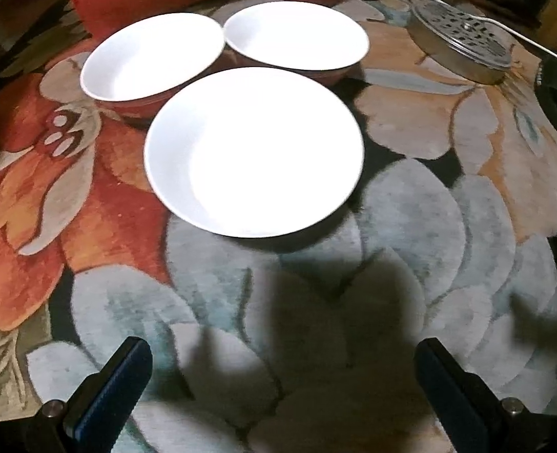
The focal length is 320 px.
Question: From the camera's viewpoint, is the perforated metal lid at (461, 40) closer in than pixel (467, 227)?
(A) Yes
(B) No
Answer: (B) No

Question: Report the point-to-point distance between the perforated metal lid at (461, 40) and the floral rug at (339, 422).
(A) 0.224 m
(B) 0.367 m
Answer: (B) 0.367 m

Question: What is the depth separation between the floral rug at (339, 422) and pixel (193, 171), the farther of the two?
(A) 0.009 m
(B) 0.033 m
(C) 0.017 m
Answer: (B) 0.033 m

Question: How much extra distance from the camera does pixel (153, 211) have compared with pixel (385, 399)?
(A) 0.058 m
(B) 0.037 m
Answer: (B) 0.037 m

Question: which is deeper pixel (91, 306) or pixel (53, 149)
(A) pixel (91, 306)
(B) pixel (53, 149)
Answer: (B) pixel (53, 149)

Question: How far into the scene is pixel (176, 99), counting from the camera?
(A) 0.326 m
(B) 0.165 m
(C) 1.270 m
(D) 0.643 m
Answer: (B) 0.165 m

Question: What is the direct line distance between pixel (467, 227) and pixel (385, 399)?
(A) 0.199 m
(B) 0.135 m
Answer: (B) 0.135 m

